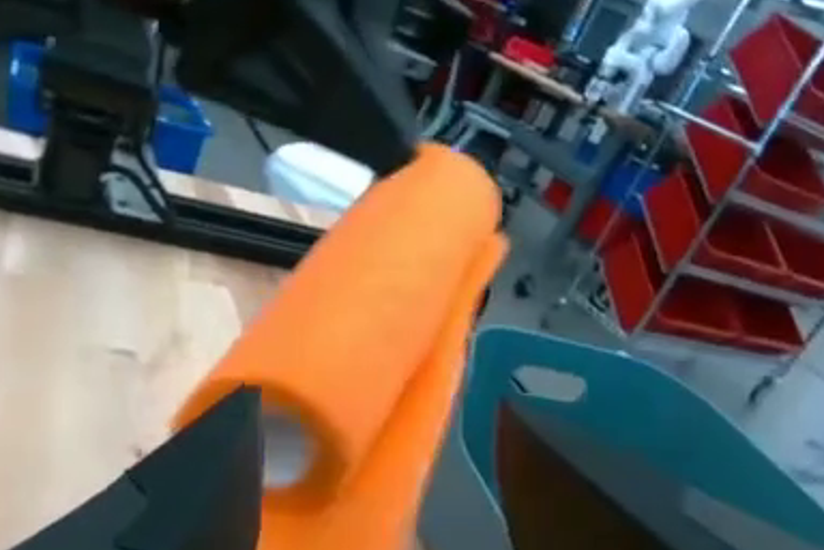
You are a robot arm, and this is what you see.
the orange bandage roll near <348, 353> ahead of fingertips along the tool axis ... 20 mm.
